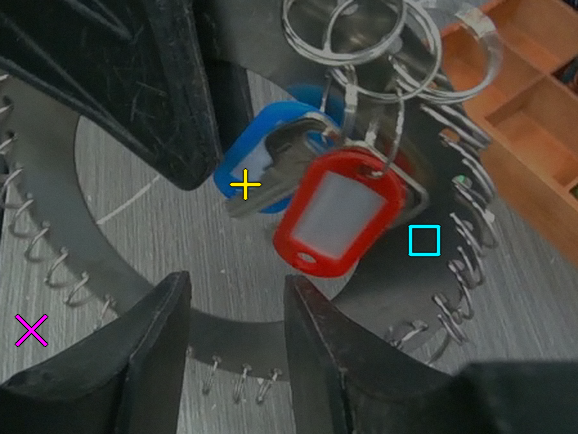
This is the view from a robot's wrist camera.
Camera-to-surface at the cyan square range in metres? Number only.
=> 0.119
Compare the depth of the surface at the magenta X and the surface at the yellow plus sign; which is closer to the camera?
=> surface at the yellow plus sign
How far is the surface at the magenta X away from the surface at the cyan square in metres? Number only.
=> 0.328
